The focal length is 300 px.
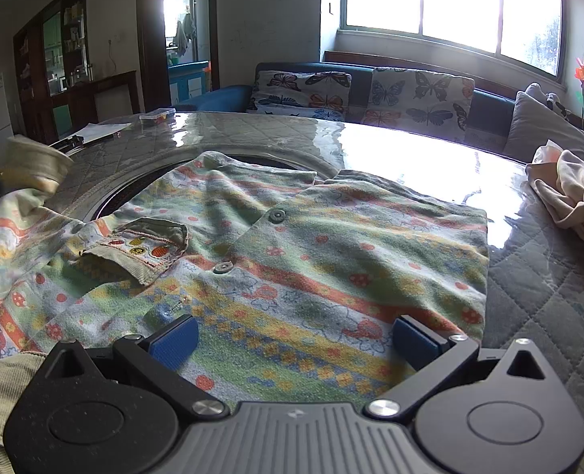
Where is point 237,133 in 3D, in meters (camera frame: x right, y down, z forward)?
(-0.086, -0.163, 0.450)

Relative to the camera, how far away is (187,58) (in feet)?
11.028

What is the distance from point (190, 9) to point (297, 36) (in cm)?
264.5

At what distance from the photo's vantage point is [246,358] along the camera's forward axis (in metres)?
0.137

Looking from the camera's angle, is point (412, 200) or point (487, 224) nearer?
point (487, 224)

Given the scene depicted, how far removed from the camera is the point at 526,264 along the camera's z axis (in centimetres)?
19.6

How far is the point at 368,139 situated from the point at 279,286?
334mm

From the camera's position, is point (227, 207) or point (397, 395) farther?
point (227, 207)

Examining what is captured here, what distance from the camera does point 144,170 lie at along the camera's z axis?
1.138 ft

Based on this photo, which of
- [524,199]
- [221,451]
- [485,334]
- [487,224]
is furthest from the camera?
[524,199]

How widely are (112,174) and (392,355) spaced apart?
38.1cm

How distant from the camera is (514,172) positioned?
0.368 m

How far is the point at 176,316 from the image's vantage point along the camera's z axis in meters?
0.149

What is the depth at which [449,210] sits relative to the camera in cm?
25.0

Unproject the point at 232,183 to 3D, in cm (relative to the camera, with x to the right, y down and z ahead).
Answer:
(-6.0, -5.4, 29.6)

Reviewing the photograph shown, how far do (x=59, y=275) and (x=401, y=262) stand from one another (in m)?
0.245

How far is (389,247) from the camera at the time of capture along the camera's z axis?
197 mm

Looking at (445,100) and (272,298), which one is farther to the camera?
(445,100)

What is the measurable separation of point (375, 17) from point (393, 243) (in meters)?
2.641

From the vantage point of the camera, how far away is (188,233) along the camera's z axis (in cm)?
22.5

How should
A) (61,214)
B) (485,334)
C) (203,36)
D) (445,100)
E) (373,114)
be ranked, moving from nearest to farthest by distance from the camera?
(485,334), (61,214), (445,100), (373,114), (203,36)

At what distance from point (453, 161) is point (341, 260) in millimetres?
298

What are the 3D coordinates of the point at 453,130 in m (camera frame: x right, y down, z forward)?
(0.876, -0.589, 1.394)
